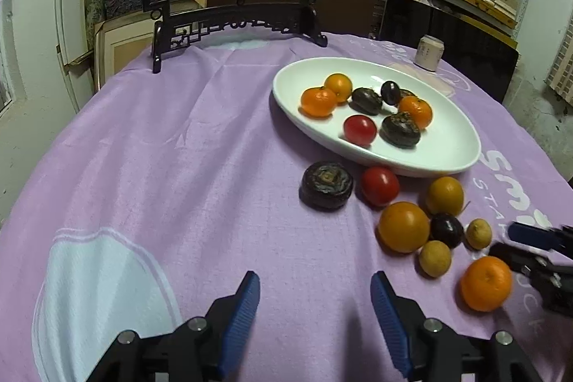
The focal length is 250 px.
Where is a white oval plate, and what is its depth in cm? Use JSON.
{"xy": [445, 143], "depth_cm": 27.7}
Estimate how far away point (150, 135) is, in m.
0.22
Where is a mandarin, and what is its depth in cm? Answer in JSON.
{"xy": [485, 283], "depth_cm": 13.7}
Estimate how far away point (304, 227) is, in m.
0.18
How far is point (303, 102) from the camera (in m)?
0.24
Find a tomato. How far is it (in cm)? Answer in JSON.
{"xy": [379, 185], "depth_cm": 18.5}
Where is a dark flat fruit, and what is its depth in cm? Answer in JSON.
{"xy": [326, 185], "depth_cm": 18.1}
